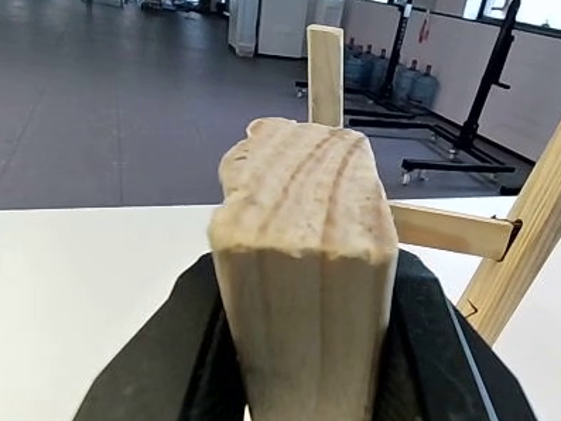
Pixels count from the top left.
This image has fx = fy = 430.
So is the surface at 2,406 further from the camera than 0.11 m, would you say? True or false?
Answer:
true
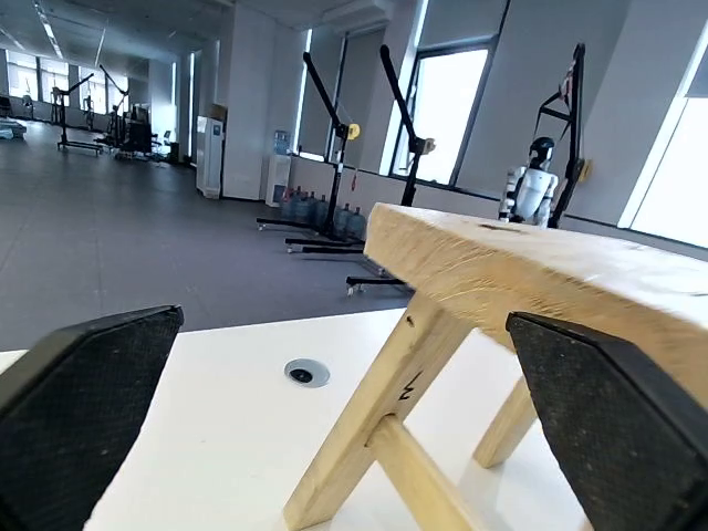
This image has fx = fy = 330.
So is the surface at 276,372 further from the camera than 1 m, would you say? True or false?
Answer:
false
